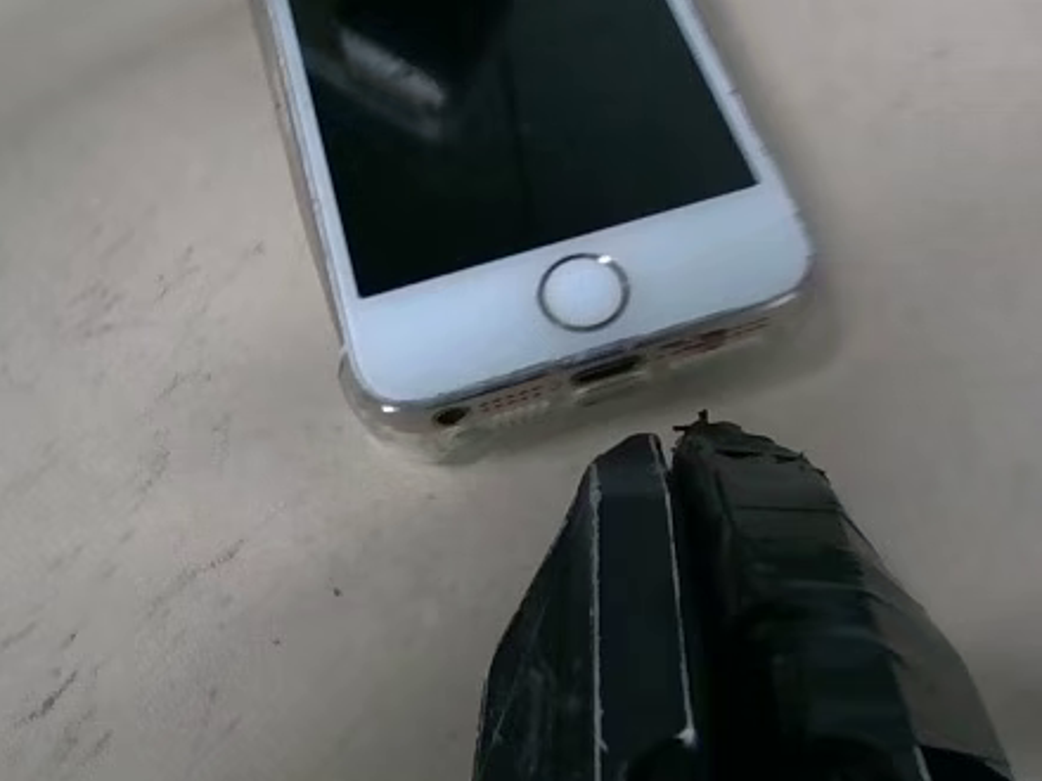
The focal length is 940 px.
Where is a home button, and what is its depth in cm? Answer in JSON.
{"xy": [586, 292], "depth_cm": 10.9}
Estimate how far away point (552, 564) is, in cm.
7.4
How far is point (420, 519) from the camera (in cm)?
11.4
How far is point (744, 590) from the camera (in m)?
0.066
